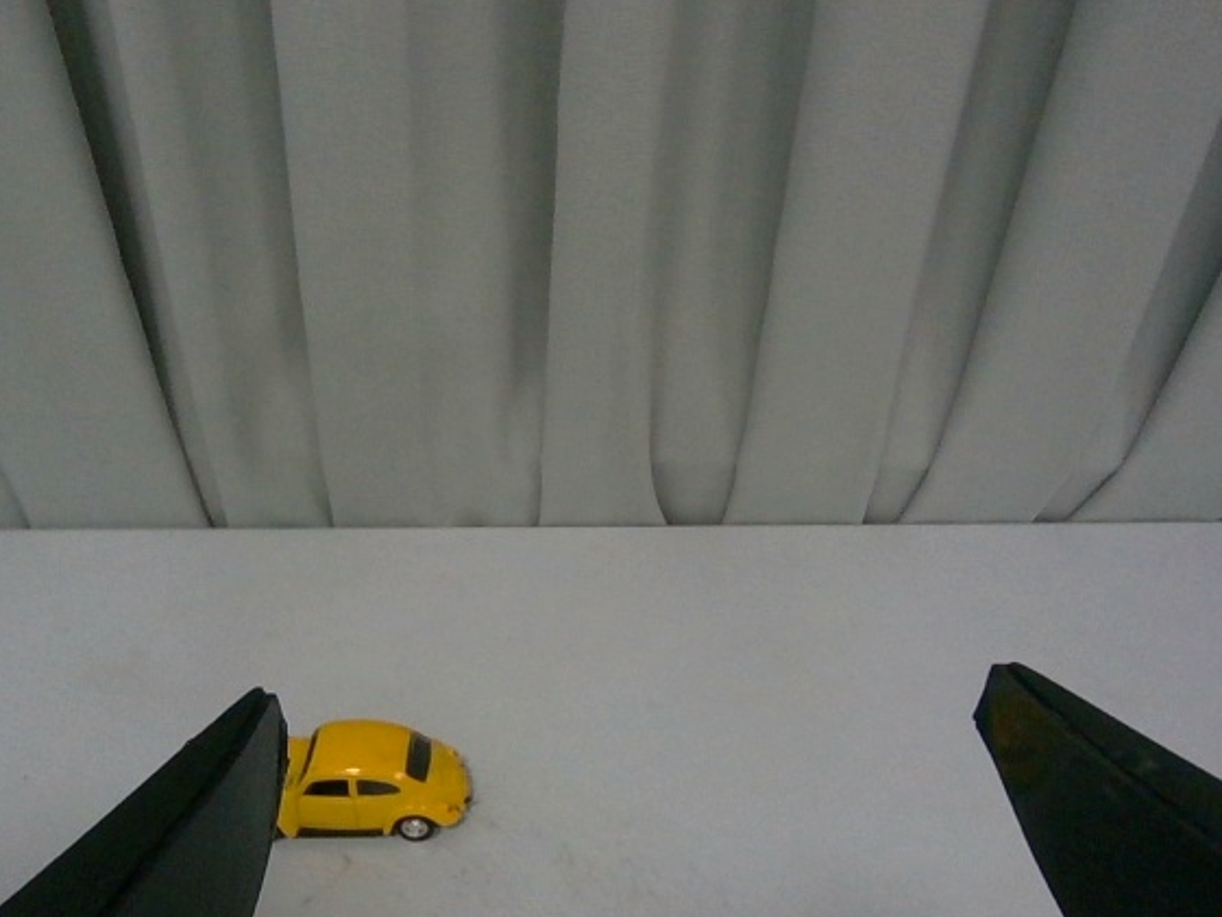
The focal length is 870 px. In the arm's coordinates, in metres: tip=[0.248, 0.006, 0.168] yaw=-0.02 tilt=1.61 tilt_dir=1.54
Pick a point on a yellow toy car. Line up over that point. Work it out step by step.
Yellow toy car: at (380, 780)
Where the gripper would land: below the picture
Offset right in the picture ≈ -0.075 m
Offset up in the picture ≈ 0.199 m
Picture right, in the arm's axes = (cos(yaw), sin(yaw)) = (cos(-0.02), sin(-0.02)) = (1.000, -0.020)
Picture up, in the arm's axes = (-sin(yaw), cos(yaw)) = (0.020, 1.000)
Move = offset right · picture right + offset up · picture up = -0.075 · (1.000, -0.020) + 0.199 · (0.020, 1.000) = (-0.071, 0.201) m
Target = tip + move = (0.248, 0.006) + (-0.071, 0.201) = (0.177, 0.207) m
Length of the move = √((-0.071)² + 0.201²) = 0.213 m
Lined up before moving (within 0.02 m)? 0.213 ≥ 0.02, so no
